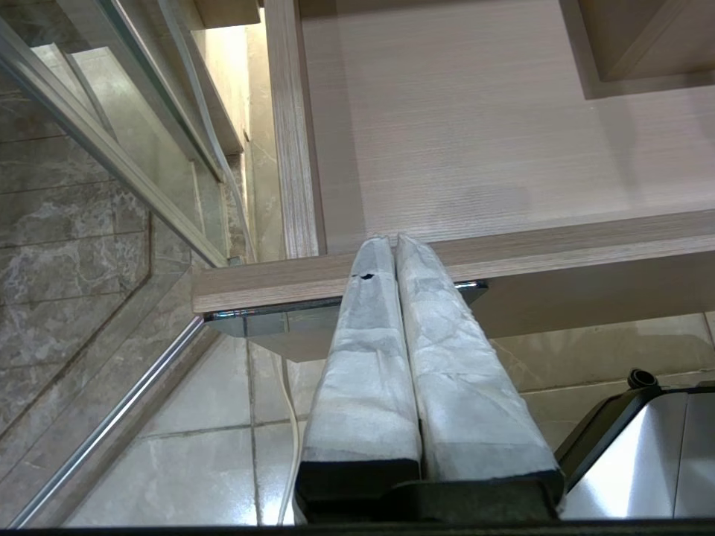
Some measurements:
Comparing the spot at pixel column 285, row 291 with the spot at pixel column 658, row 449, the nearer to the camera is the spot at pixel column 285, row 291.
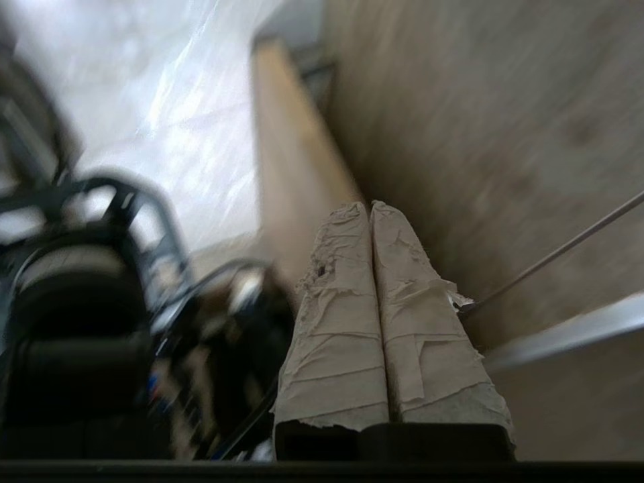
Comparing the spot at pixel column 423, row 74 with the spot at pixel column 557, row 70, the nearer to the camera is the spot at pixel column 557, row 70.
